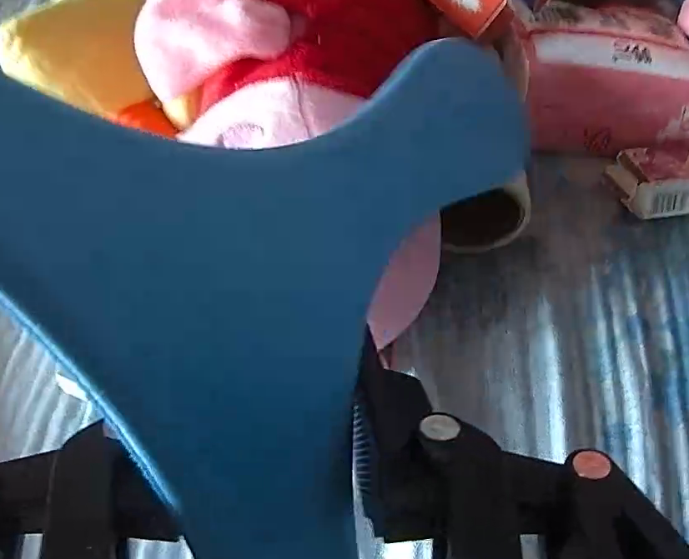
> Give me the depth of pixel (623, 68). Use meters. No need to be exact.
~0.20 meters
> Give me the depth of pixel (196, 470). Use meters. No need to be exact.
~0.08 meters
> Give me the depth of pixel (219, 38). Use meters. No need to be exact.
~0.14 meters
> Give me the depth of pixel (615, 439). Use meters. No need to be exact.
~0.17 meters
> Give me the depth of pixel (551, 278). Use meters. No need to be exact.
~0.21 meters
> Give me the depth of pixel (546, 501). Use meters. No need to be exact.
~0.07 meters
